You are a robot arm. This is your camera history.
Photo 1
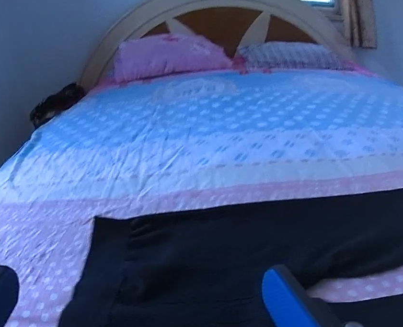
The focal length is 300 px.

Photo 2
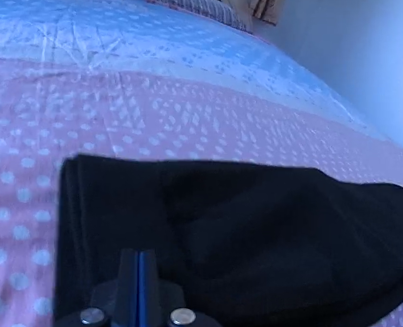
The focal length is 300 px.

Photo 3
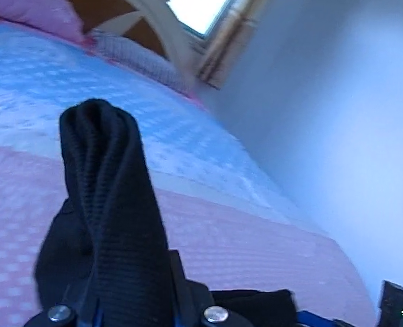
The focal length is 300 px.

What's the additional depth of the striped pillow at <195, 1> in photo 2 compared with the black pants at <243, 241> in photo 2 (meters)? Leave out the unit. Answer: 1.310
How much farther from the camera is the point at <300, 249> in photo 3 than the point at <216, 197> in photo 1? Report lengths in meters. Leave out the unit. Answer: 0.347
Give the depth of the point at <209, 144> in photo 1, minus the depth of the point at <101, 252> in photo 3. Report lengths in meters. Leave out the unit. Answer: 0.526
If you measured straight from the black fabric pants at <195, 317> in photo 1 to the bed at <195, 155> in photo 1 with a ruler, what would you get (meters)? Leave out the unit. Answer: 0.380
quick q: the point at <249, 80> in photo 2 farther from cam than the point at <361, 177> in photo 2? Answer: yes
